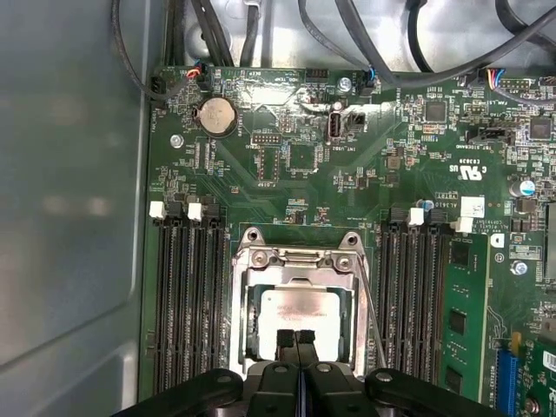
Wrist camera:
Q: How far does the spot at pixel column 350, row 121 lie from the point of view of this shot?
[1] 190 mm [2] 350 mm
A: [1]
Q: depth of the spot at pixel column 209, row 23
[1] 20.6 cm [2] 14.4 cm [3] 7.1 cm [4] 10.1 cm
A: [1]
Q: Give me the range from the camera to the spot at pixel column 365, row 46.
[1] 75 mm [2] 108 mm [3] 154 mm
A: [3]
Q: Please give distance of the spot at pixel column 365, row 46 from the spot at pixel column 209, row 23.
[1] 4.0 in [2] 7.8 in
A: [1]
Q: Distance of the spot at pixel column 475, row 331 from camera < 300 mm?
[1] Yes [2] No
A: [1]
